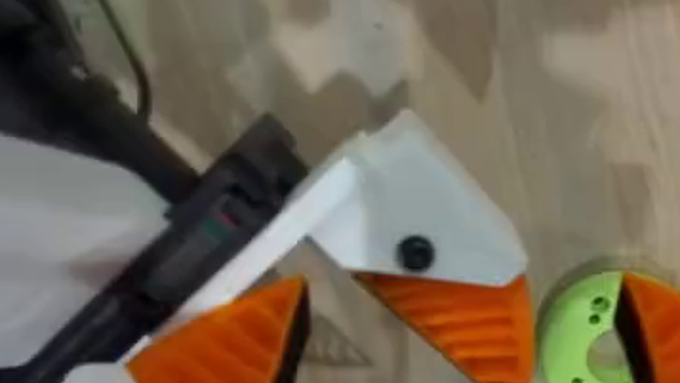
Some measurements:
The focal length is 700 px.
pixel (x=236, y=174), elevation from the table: 18.5 cm
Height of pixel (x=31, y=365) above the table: 20.2 cm
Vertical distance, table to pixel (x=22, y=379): 20.2 cm
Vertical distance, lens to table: 35.7 cm
